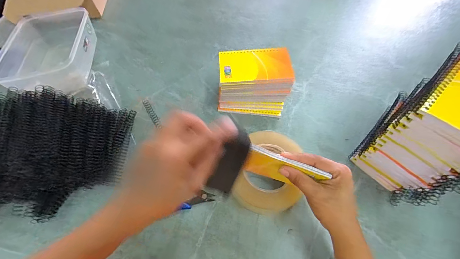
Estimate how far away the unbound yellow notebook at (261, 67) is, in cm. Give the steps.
Edge pixels: (219, 66), (291, 64)
Actual size ≈ 13.5 cm
Apparent size = sqrt((291 - 219)^2 + (66 - 64)^2) = 72 px
Focal length ≈ 220 px
Depth = focal length * actual size / apparent size = 220 * 13.5 / 72 = 41.2 cm
